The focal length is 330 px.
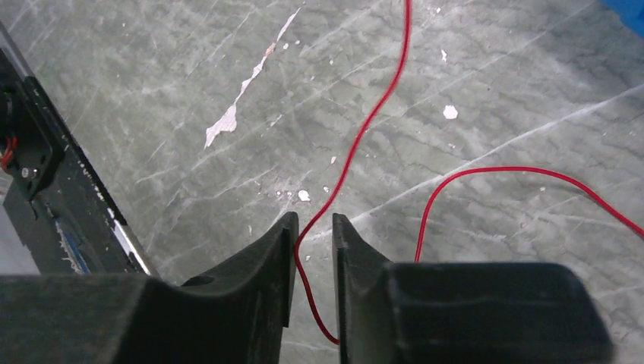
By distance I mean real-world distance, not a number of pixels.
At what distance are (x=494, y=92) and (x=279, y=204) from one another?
13.5cm

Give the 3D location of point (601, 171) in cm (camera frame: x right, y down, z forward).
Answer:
(11.7, -0.4, 14.0)

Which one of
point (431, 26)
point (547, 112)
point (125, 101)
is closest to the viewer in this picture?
point (547, 112)

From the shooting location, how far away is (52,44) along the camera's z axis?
33.5cm

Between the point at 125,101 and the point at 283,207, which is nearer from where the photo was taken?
the point at 283,207

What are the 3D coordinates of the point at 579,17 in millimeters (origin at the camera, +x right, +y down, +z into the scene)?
(112, -73, 145)

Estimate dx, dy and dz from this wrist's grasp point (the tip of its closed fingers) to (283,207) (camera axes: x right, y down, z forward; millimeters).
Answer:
(-22, -2, 59)

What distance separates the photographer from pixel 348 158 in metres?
0.190

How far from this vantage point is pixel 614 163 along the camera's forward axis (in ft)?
0.453

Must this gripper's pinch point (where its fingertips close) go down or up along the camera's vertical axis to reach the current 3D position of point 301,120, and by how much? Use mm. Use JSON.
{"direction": "up", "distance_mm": 56}

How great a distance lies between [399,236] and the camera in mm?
176

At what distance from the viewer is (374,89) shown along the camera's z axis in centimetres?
18.5

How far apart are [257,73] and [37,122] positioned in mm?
263

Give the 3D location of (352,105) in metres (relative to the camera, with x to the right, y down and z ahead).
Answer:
(0.014, -0.044, 0.190)

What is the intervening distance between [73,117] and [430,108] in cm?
33.3

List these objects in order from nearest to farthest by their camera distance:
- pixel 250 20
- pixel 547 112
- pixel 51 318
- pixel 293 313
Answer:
pixel 51 318, pixel 547 112, pixel 293 313, pixel 250 20

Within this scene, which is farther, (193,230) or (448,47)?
(193,230)

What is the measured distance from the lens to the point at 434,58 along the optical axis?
17.1 cm

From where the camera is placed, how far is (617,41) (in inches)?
5.47

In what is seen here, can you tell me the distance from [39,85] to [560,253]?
483 mm

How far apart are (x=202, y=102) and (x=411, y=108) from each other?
15.3cm

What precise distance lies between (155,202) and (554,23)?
0.917 feet

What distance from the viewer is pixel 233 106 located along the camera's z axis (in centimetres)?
22.9

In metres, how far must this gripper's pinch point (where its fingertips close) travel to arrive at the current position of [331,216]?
0.045

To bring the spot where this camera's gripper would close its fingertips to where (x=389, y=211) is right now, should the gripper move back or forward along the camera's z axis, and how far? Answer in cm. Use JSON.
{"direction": "forward", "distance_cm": 3.0}

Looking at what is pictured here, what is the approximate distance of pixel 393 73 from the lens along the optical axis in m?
0.180
